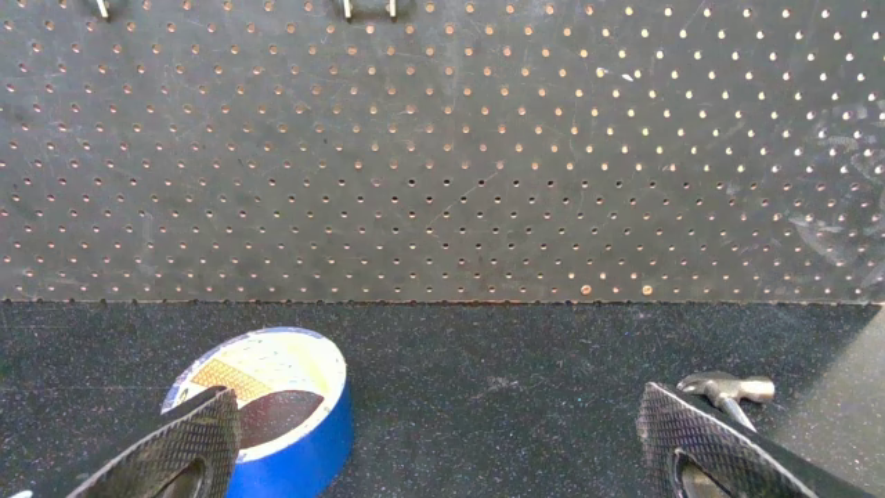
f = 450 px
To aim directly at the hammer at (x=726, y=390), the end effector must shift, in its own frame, down.
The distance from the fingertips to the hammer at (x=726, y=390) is 24.8 cm.
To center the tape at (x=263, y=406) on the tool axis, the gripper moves 11.4 cm to the left and 14.5 cm down.
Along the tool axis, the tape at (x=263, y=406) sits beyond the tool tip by 12.9 cm.
